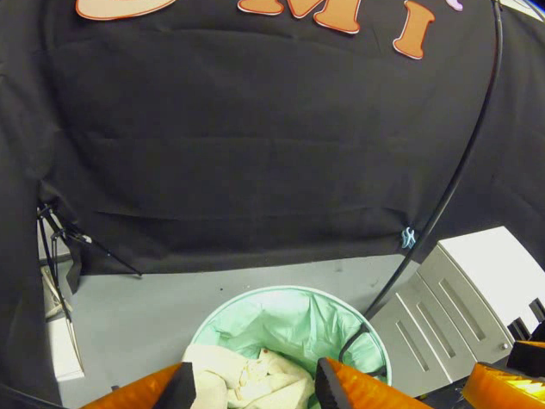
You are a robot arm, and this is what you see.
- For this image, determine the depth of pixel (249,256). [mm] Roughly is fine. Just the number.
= 975
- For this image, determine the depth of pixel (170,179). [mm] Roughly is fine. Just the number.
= 726
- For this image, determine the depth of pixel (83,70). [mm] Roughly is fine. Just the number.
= 468
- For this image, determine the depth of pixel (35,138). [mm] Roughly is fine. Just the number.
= 489
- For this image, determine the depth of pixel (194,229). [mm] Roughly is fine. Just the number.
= 854
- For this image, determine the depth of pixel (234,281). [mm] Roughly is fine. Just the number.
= 970
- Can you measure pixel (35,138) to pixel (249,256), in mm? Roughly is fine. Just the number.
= 826
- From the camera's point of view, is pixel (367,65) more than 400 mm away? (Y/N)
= Y
